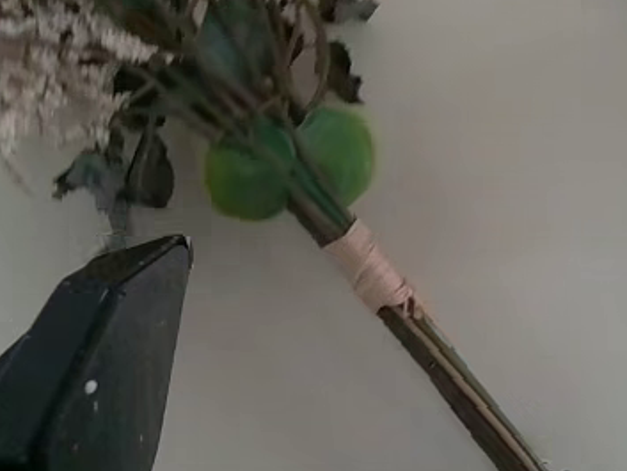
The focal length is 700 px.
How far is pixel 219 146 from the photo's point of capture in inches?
7.43

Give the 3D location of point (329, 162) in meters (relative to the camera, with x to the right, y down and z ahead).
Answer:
(0.004, -0.020, 0.189)

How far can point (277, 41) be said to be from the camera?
0.611 ft

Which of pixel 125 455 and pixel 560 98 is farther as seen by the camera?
pixel 560 98

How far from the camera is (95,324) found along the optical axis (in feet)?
0.235

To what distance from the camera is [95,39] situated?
0.562 feet

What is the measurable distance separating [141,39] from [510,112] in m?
0.114

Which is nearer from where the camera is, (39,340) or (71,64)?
(39,340)

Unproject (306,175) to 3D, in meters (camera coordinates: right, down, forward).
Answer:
(-0.002, -0.016, 0.188)

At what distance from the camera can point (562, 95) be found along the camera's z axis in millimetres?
219

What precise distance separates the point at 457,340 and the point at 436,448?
0.101 feet

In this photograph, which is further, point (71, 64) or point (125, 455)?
point (71, 64)

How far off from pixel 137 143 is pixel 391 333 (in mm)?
90

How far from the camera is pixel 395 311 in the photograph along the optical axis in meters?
0.195

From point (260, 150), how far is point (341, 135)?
2.3 centimetres

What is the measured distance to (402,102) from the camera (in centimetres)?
22.0

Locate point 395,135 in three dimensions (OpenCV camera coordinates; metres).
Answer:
(0.026, -0.031, 0.218)

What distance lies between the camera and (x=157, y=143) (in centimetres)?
19.5

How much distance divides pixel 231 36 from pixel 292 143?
0.032 metres

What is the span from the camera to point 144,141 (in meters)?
0.193

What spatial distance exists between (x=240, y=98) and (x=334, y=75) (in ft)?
0.142
